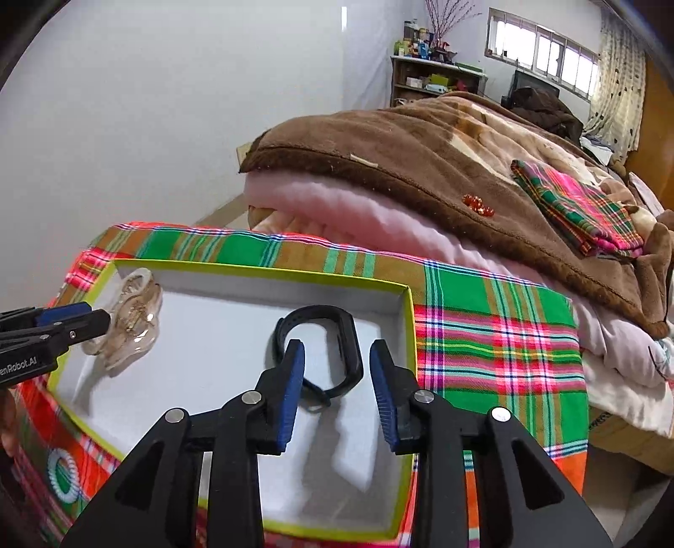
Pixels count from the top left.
Looking through the camera, the surface at (334, 62) is about 1.053 metres away.
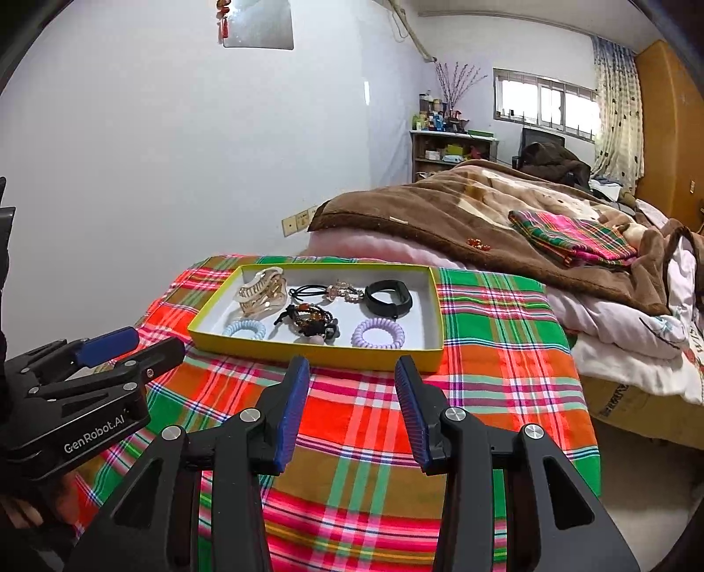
Looking through the camera, the surface at (372, 181) is about 1.753 metres away.
